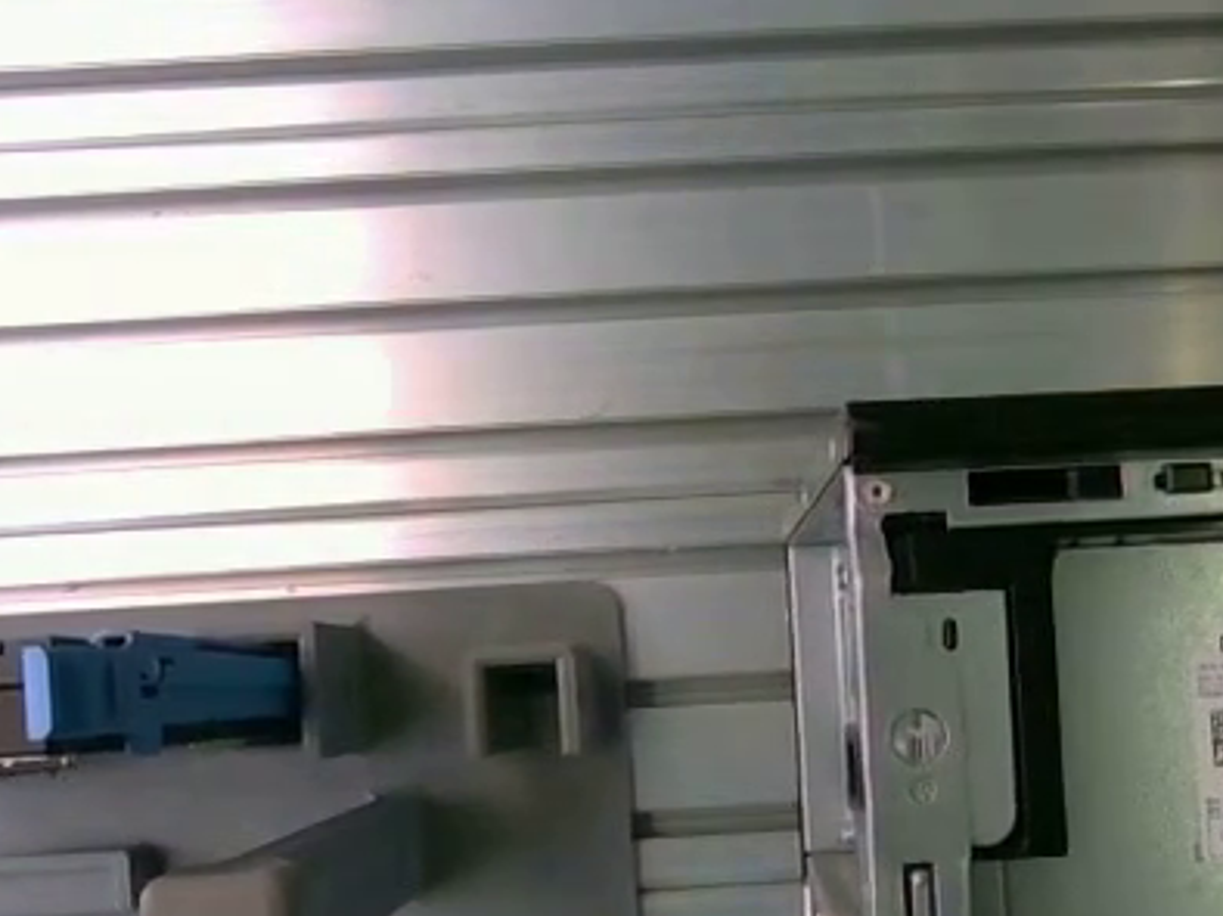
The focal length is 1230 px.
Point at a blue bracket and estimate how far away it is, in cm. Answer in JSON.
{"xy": [138, 693], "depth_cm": 24.0}
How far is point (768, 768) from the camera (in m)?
0.376
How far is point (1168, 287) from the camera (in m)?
0.384
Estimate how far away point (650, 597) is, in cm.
37.7
